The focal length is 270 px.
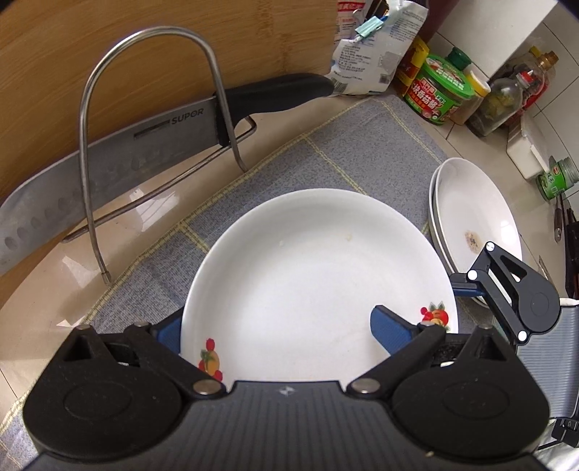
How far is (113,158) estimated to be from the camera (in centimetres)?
11.9

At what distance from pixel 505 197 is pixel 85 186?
55.5cm

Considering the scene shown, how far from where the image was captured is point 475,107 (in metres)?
0.343

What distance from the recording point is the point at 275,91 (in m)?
0.175

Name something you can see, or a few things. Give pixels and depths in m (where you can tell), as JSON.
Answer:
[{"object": "grey checked mat", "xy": [362, 156], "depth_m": 0.277}, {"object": "white fruit-printed plate", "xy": [318, 275], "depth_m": 0.166}, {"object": "beige glossy countertop", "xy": [33, 290]}]

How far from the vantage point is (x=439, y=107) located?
0.321 meters

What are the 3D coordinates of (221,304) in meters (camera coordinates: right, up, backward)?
(-0.034, -0.033, -0.137)

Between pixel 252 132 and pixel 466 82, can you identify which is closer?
pixel 252 132

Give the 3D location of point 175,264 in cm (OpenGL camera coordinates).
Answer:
(-8.4, -1.6, -19.1)

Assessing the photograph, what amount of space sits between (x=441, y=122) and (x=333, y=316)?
374mm

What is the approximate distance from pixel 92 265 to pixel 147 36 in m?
0.171

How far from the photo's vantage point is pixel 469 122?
0.389 metres

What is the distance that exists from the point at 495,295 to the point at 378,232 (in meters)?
0.103

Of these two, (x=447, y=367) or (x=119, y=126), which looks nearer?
(x=447, y=367)

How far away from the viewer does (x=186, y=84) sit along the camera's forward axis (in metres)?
0.133

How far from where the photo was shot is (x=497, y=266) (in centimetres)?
15.8

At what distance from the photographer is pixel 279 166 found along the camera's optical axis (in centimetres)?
24.1

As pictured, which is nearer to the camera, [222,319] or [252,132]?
[222,319]
